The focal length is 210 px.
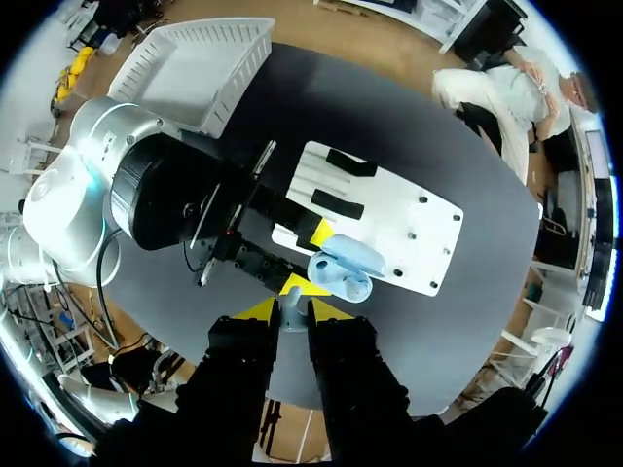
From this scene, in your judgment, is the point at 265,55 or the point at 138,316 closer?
the point at 265,55

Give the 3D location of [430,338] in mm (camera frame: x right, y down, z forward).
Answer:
(255, 218, 299)

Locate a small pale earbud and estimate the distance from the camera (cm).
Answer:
[291,317], 9.7 cm

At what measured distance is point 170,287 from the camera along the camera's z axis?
1.037ft

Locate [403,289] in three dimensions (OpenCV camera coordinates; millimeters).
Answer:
(169, 103, 297)

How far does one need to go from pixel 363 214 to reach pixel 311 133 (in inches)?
5.70

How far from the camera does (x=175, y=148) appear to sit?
3.41 inches

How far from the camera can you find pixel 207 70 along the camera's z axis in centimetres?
29.1

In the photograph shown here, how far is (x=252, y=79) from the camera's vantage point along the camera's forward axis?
0.949ft

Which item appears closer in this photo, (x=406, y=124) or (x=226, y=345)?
(x=226, y=345)

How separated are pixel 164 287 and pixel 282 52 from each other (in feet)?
1.638

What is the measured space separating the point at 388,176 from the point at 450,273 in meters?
0.211

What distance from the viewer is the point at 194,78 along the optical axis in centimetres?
29.2

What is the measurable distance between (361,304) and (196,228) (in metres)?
0.266

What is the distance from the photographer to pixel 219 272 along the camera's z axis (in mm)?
309

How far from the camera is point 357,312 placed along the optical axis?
301mm

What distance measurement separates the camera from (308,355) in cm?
31.0
